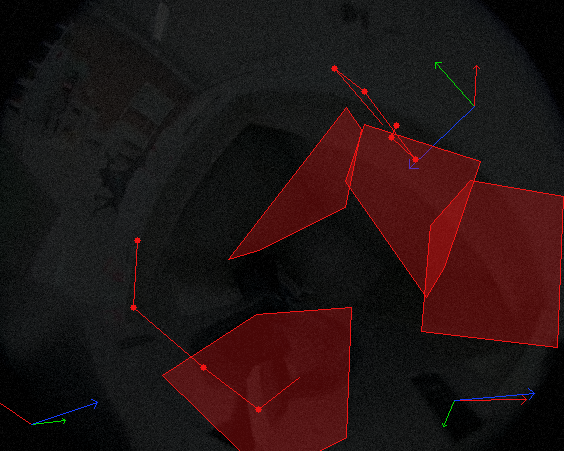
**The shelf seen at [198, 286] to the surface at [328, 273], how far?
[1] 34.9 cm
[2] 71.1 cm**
[1]

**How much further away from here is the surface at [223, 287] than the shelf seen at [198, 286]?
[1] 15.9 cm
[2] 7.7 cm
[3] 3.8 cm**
[3]

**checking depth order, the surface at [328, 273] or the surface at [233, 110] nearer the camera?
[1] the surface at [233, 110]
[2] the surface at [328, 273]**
[1]

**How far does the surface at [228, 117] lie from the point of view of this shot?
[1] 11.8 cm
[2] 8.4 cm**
[2]

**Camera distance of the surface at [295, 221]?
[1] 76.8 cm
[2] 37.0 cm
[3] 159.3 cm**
[2]

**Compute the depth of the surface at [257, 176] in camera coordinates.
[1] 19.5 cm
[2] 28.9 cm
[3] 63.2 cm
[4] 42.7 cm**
[1]

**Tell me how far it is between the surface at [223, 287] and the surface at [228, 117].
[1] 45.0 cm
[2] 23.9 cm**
[2]

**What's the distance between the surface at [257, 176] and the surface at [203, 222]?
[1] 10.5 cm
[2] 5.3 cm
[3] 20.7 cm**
[1]

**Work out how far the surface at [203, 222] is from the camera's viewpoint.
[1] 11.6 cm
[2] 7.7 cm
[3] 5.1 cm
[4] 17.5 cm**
[4]

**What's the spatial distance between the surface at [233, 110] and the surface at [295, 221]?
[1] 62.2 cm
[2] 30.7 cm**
[2]

